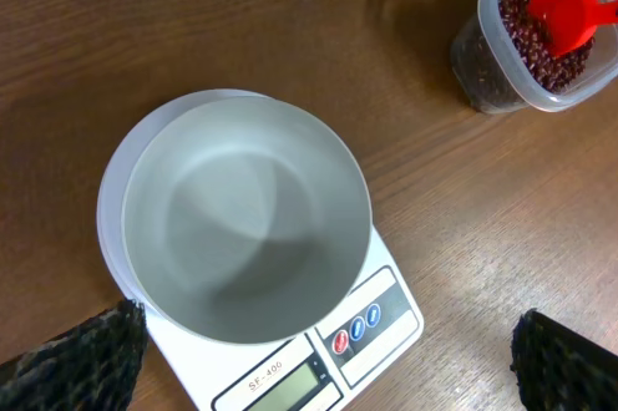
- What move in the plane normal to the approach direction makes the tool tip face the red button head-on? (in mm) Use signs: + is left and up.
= (-3, -136)
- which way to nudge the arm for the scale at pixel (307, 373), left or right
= left
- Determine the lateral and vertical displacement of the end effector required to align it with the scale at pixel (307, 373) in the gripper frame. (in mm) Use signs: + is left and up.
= (18, -146)
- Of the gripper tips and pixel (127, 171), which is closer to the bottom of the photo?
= The gripper tips.
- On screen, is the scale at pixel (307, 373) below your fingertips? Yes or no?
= Yes.
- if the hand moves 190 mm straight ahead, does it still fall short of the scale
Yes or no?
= No.
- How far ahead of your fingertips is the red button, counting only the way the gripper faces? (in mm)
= 124
